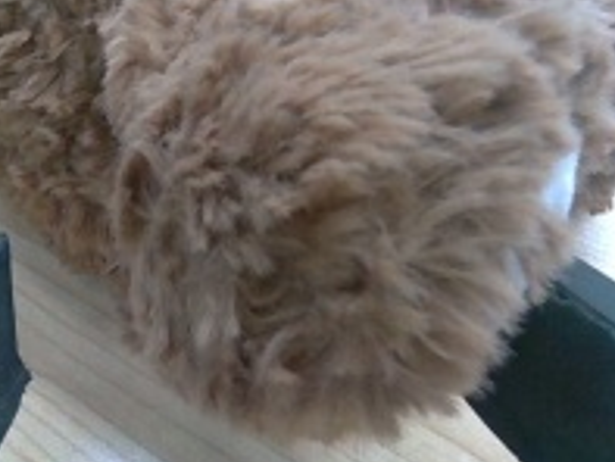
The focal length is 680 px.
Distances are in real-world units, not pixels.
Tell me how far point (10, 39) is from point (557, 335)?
0.112 meters

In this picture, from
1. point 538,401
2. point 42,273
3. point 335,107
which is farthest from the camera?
point 42,273

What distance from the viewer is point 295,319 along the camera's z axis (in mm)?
70

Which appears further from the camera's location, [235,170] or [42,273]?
[42,273]

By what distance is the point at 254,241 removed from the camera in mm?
70

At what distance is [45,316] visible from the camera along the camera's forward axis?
0.186 metres

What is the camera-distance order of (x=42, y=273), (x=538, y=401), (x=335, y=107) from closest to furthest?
(x=335, y=107) < (x=538, y=401) < (x=42, y=273)

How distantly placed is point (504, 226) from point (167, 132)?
35mm

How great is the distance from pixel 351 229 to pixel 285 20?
0.079 ft

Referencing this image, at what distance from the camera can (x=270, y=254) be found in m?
0.070

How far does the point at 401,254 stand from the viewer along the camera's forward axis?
0.070 m

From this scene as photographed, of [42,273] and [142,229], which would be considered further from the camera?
[42,273]

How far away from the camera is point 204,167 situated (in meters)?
0.071

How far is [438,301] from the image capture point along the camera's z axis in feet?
0.232

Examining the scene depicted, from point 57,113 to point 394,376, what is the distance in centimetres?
9.3

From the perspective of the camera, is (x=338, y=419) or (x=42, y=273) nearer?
(x=338, y=419)

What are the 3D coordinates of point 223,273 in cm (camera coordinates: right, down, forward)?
(-0.9, 0.4, 7.1)

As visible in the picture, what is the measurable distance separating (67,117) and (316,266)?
83 mm

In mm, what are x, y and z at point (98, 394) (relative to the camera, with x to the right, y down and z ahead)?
(-54, 42, 168)

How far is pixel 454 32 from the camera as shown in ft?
0.244

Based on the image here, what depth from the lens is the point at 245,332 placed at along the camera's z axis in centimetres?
7.1

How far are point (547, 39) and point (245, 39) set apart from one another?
0.106 ft

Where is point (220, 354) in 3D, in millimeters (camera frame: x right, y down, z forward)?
(-9, 13, 71)
